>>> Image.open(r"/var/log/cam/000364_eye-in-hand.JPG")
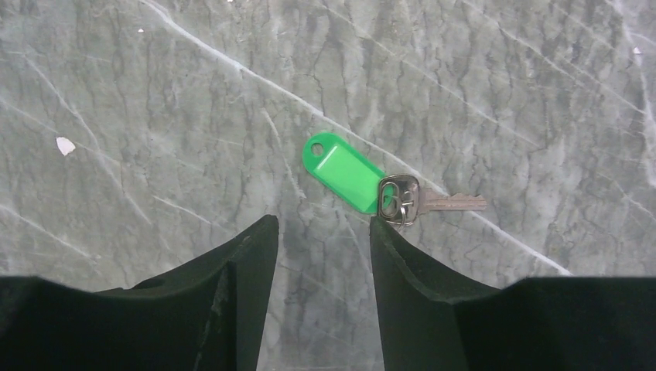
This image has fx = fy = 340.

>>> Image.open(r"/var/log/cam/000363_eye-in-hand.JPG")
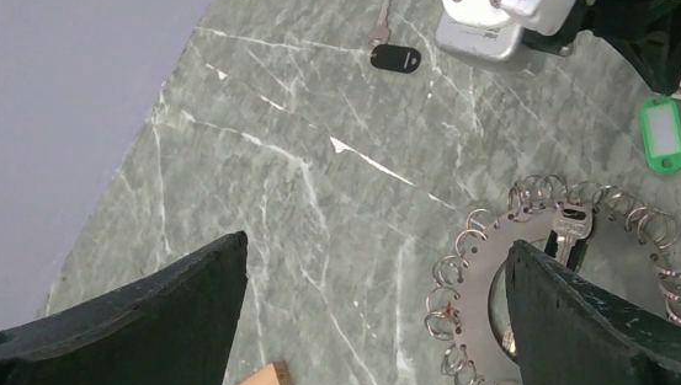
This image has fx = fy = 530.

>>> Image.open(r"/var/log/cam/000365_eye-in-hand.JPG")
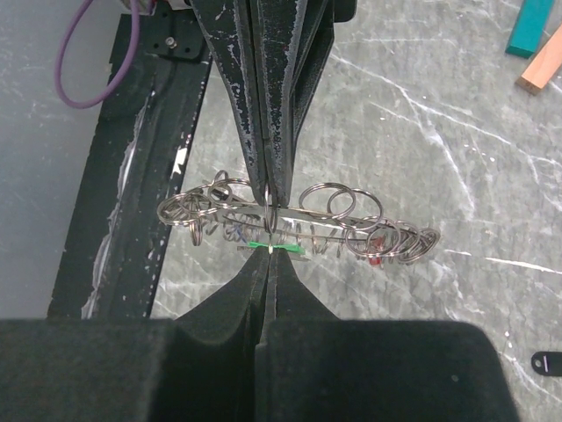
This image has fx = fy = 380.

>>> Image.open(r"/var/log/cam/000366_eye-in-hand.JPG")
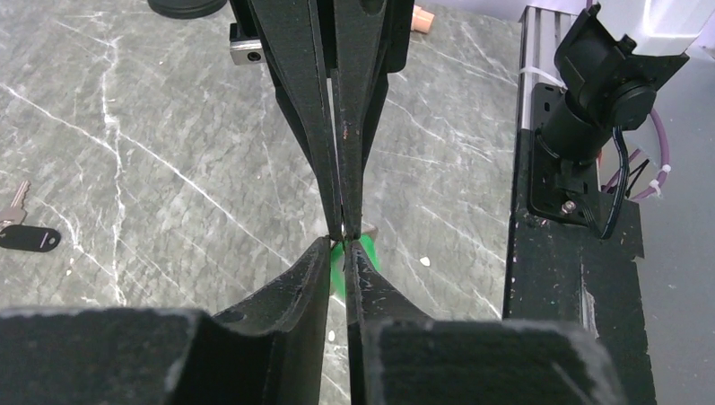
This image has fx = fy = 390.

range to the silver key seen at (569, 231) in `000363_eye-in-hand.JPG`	32.1 cm
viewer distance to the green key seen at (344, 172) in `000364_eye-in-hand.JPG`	15.9 cm
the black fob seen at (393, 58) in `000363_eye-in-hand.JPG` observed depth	44.9 cm
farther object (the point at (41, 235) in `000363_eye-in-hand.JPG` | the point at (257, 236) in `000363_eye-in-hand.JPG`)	The point at (41, 235) in `000363_eye-in-hand.JPG`
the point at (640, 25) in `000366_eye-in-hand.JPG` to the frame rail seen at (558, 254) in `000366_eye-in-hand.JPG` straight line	19.7 cm
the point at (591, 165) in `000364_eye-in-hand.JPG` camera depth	15.7 cm
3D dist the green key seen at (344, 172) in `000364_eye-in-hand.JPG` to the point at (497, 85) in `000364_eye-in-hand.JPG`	8.0 cm
